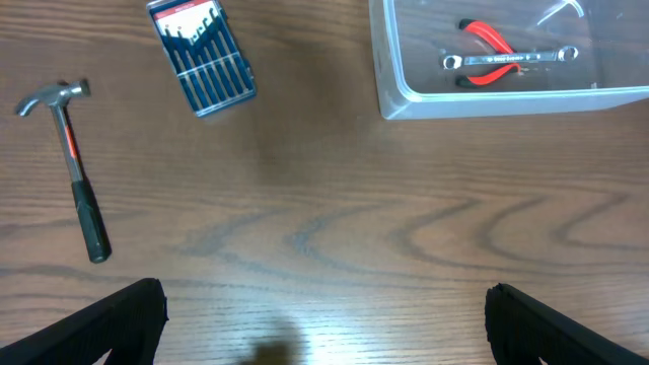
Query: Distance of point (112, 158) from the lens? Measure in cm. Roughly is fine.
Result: 33 centimetres.
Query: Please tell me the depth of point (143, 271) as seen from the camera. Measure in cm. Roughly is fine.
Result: 32 centimetres.
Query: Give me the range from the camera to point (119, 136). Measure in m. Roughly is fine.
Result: 0.34 metres.
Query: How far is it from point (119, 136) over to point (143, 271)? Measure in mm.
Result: 140 millimetres.
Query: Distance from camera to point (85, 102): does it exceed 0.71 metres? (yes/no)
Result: No.
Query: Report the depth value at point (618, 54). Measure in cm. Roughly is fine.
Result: 42 centimetres.
